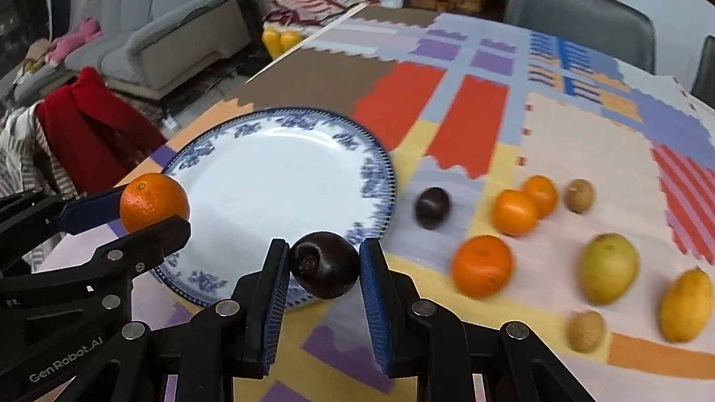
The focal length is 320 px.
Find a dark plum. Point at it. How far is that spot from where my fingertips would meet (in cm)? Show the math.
Where the fingertips would meet: pixel (327, 250), depth ≈ 12.9 cm
Dark plum: pixel (323, 262), depth ≈ 11.2 cm
Forward = object depth - fingertip depth = 11.2 - 12.9 = -1.7 cm
Right of the fingertips ≈ -0.1 cm
Down from the fingertips ≈ 0.0 cm
Distance = √(forward² + right² + down²) = √((-1.7)² + (-0.1)² + 0.0²) = 1.7 cm
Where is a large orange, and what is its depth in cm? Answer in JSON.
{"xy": [153, 197], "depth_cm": 15.2}
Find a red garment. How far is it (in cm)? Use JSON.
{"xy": [96, 136], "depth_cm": 43.8}
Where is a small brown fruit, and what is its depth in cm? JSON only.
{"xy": [579, 194], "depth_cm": 19.9}
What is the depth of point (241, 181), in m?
0.284
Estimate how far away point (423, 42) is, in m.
0.468
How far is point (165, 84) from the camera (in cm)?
172.5
